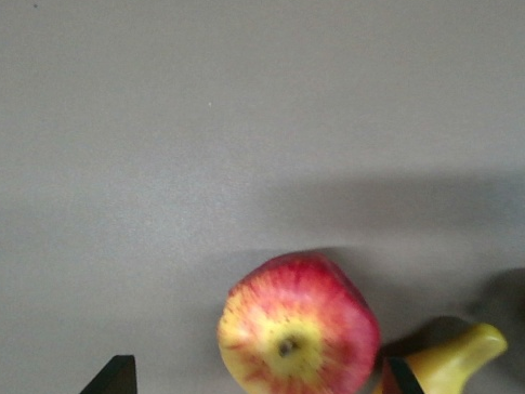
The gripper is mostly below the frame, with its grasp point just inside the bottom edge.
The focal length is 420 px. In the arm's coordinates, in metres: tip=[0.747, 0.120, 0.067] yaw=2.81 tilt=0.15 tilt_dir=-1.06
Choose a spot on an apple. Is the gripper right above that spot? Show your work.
Apple: at (298, 330)
Spot straight below the gripper: (260, 378)
Offset right in the image ~ 0.016 m
Offset up in the image ~ 0.019 m
Image right, in the arm's axes = (cos(yaw), sin(yaw)) = (cos(2.81), sin(2.81)) = (-0.946, 0.326)
Image up, in the arm's axes = (-sin(yaw), cos(yaw)) = (-0.326, -0.946)
Move = offset right * image right + offset up * image up = 0.016 * (-0.946, 0.326) + 0.019 * (-0.326, -0.946) = (-0.021, -0.013) m
Target = tip + move = (0.747, 0.120) + (-0.021, -0.013) = (0.726, 0.107) m
Length of the move = sqrt((-0.021)**2 + (-0.013)**2) = 0.025 m
Lined up (within 0.02 m)? 0.025 >= 0.02, so no
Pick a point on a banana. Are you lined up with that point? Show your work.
Banana: at (442, 368)
Spot straight below the gripper: (260, 378)
Offset right in the image ~ 0.079 m
Offset up in the image ~ -0.008 m (as if seen from straight overhead; perspective puts the point's pixel above the landing spot)
Image right, in the arm's axes = (cos(yaw), sin(yaw)) = (cos(2.81), sin(2.81)) = (-0.946, 0.326)
Image up, in the arm's axes = (-sin(yaw), cos(yaw)) = (-0.326, -0.946)
Move = offset right * image right + offset up * image up = 0.079 * (-0.946, 0.326) + (-0.008) * (-0.326, -0.946) = (-0.072, 0.033) m
Target = tip + move = (0.747, 0.120) + (-0.072, 0.033) = (0.675, 0.153) m
Length of the move = sqrt((-0.072)**2 + 0.033**2) = 0.079 m
Lined up (within 0.02 m)? 0.079 >= 0.02, so no
